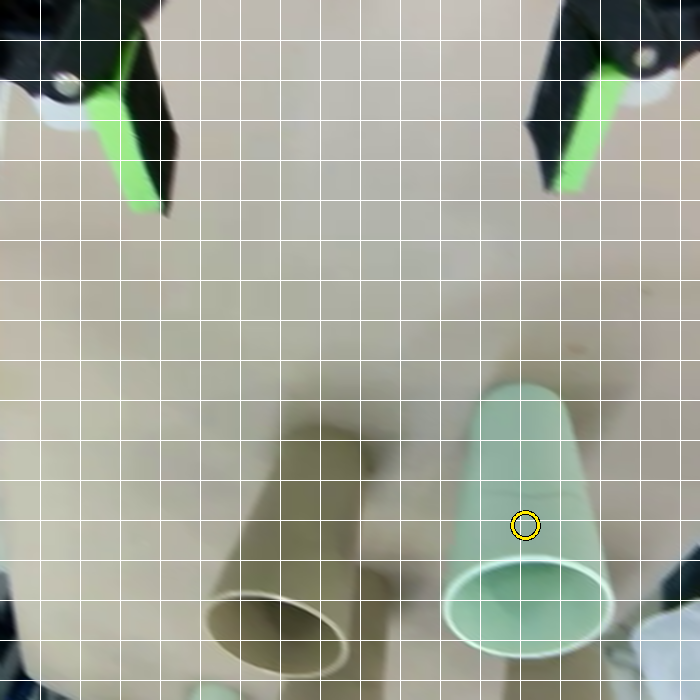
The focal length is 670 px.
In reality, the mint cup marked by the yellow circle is 0.077 m wide.
